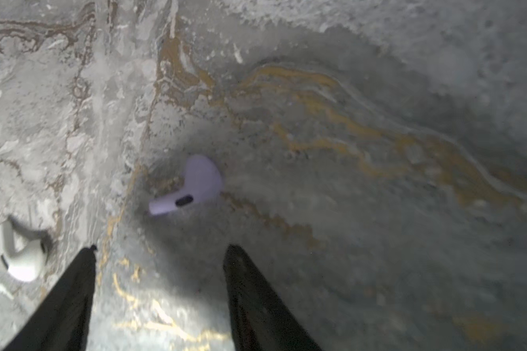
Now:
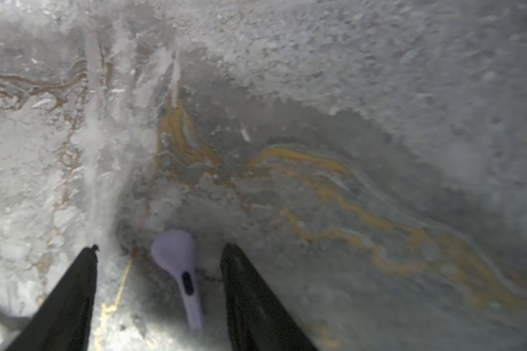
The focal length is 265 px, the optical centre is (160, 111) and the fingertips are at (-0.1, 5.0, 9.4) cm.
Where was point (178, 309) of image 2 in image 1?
[174, 218]
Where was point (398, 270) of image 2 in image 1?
[383, 174]
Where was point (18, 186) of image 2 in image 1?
[36, 118]
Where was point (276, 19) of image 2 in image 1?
out of view
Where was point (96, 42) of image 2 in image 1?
out of view
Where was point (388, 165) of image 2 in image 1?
[375, 75]
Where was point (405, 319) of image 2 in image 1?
[387, 219]
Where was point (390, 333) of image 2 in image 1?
[373, 233]
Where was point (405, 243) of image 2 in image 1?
[391, 148]
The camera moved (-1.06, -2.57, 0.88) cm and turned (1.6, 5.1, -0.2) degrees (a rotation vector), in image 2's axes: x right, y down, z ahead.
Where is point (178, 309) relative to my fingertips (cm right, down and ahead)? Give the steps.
Same point in image 1: (174, 218)
Lens distortion: small
Corrected for the turn = (174, 218) rotated by (-1.6, -5.1, 0.2) degrees = (150, 227)
Shift in y = 227 - 309 = -82 px
Pixels from centre = 227 - 111 = 116 px
Depth = (focal length * move down - pixels from centre * move ahead) / shift = (265 * (-2.57) - 116 * 0.88) / (-82) = (-681.05 - 102.08) / (-82) = -783.13 / (-82) = 9.6 cm
Right of the camera ~ 0.7 cm
Down from the camera ~ 6.7 cm
From the fingertips = (right, down, depth) - fingertips = (0.7, 6.7, 9.6) - (-0.1, 5.0, 9.4) = (0.8, 1.7, 0.2) cm
Would the fingertips close on that exact spot? maybe
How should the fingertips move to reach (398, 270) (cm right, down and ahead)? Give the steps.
Same point in image 1: (383, 174)
Lens distortion: small
Corrected for the turn = (383, 174) rotated by (-1.6, -5.1, 0.2) degrees = (347, 178)
Shift in y = 178 - 270 = -92 px
Pixels from centre = 178 - 111 = 67 px
Depth = (focal length * move down - pixels from centre * move ahead) / shift = (265 * (-2.57) - 67 * 0.88) / (-92) = (-681.05 - 58.96) / (-92) = -740.01 / (-92) = 8.0 cm
Right of the camera ~ 7.3 cm
Down from the camera ~ 4.5 cm
From the fingertips = (right, down, depth) - fingertips = (7.3, 4.5, 8.0) - (-0.1, 5.0, 9.4) = (7.4, -0.5, -1.4) cm
Would the fingertips close on that exact spot? no
